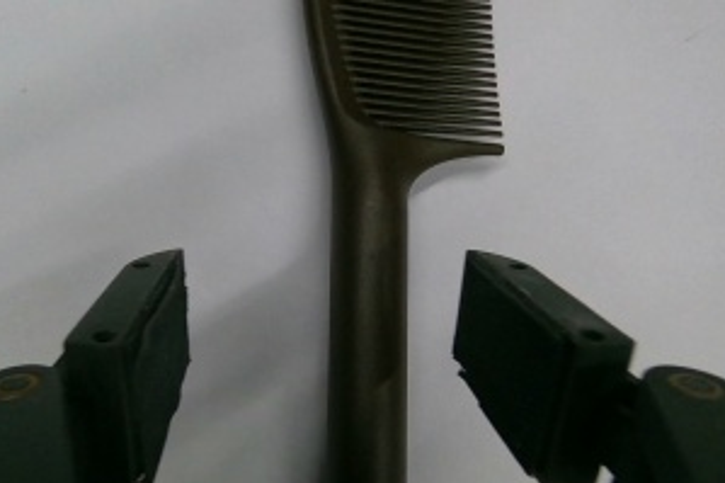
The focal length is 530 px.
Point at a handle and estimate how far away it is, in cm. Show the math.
Pixel: (372, 188)
Opposite edges: (331, 369), (406, 370)
Span in pixels = √((406 - 331)² + (370 - 369)²) = 75 px
Actual span ≈ 1.8 cm
Depth = focal length × actual span / span in pixels = 530 × 1.8 / 75 = 12.7 cm
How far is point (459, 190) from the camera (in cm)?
14.1
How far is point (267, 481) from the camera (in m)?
0.134
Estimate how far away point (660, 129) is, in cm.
14.7
